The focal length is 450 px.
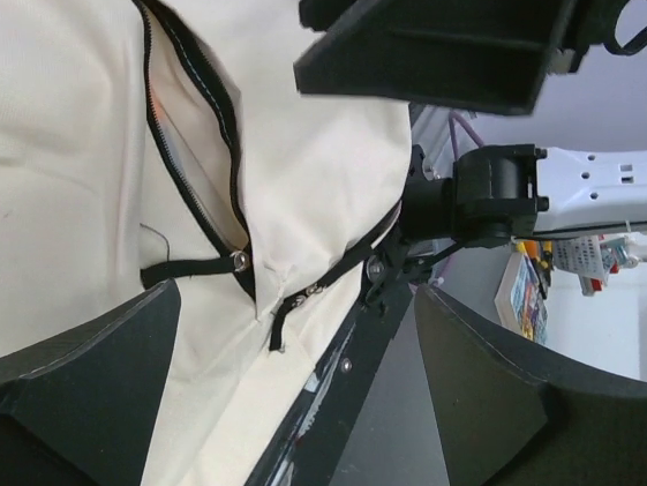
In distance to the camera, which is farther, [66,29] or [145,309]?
[66,29]

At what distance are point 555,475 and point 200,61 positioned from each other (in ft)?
0.858

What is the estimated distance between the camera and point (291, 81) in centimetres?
32.3

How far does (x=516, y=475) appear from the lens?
0.077 metres

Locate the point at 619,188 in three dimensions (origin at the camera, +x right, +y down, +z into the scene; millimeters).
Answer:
(238, -43, 362)

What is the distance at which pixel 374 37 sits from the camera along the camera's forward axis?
14.7 cm

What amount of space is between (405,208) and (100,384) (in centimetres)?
39.7

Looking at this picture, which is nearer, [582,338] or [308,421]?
[308,421]

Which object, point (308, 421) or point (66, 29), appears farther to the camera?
point (308, 421)

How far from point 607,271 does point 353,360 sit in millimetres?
853

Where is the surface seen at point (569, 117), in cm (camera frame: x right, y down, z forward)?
(35.5, -18.2, 65.1)

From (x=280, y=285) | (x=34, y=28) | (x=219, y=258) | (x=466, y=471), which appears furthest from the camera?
(x=280, y=285)

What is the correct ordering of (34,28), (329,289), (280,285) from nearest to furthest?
(34,28)
(280,285)
(329,289)

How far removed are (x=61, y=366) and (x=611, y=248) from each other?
44.98 inches

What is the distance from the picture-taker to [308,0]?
194 mm

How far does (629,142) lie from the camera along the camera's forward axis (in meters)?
0.642

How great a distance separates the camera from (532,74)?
144 millimetres

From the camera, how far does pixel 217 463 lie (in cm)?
26.5

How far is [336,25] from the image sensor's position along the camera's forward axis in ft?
0.488

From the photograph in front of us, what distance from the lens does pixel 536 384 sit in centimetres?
7.1

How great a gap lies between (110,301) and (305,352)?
0.155m

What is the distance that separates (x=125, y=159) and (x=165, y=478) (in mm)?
168

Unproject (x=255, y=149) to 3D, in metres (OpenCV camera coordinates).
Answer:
(-0.045, -0.061, 0.296)
